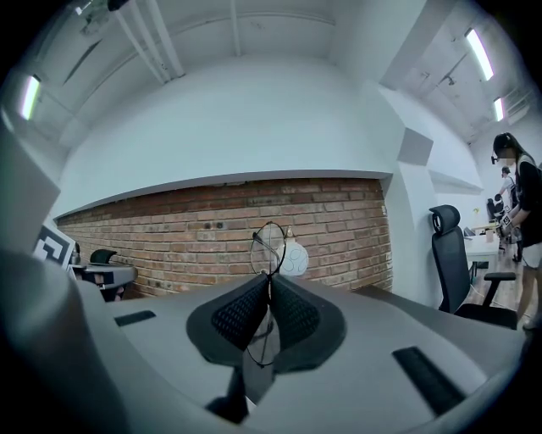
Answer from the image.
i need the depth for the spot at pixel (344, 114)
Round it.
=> 26 inches
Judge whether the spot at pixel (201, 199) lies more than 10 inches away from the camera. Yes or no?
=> Yes
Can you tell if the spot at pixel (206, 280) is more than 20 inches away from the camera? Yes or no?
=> Yes
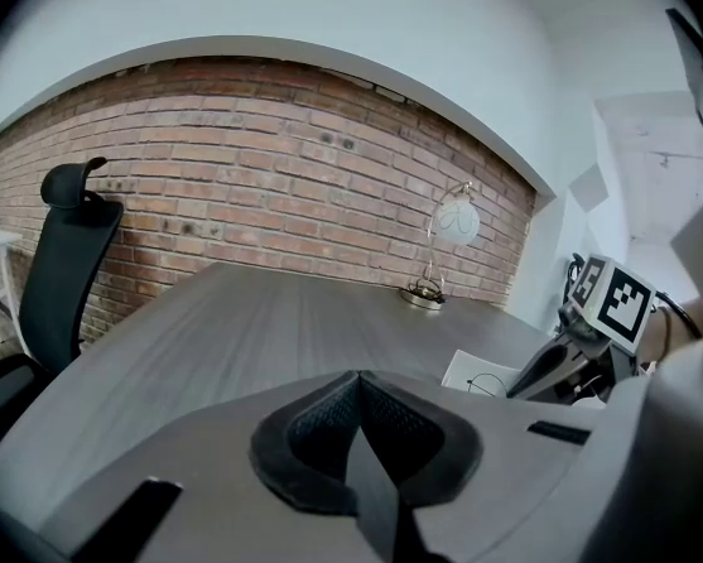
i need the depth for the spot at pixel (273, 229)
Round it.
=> 22 inches
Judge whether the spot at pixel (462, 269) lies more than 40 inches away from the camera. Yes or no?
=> No
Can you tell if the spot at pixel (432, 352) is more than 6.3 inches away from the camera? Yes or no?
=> Yes
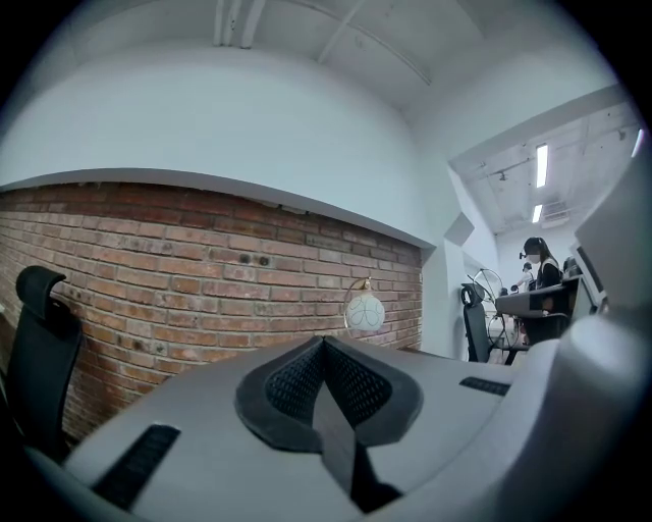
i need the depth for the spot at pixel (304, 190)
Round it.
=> 20 inches
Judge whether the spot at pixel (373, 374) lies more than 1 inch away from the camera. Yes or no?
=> Yes
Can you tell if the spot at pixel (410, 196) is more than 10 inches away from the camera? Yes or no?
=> Yes
